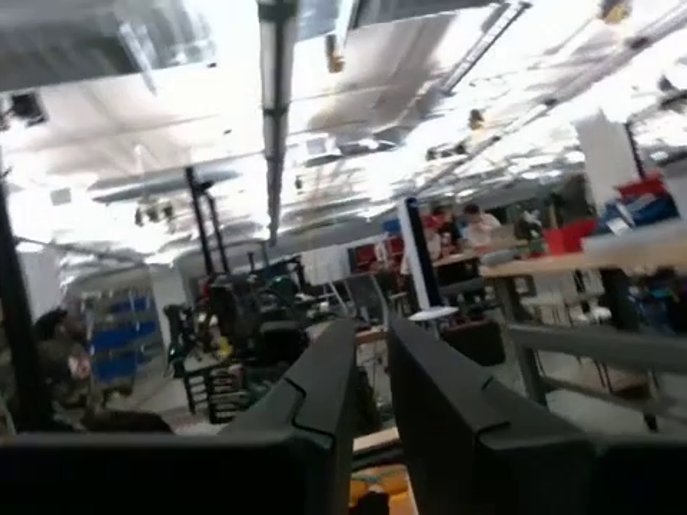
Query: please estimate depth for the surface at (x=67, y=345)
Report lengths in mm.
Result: 2887 millimetres
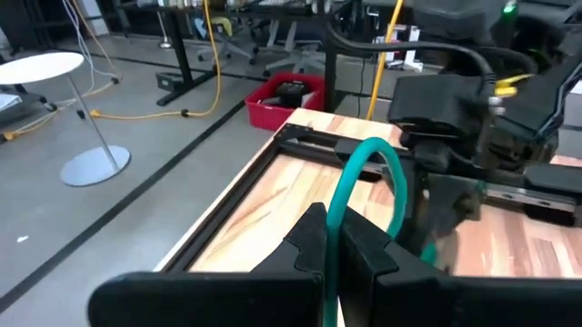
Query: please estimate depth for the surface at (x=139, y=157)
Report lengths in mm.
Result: 1955 millimetres
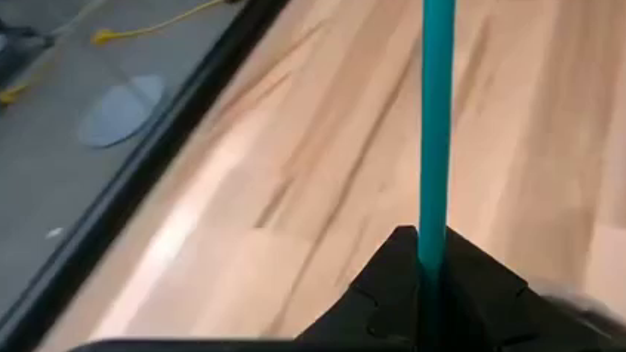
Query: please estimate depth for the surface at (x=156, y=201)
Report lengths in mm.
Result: 332 millimetres
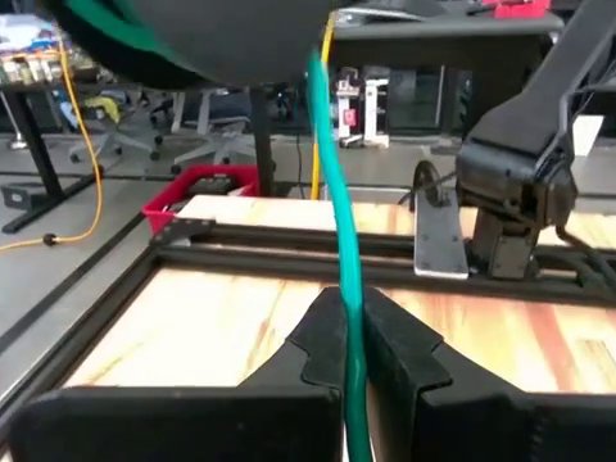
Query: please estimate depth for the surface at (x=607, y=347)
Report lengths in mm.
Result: 342 millimetres
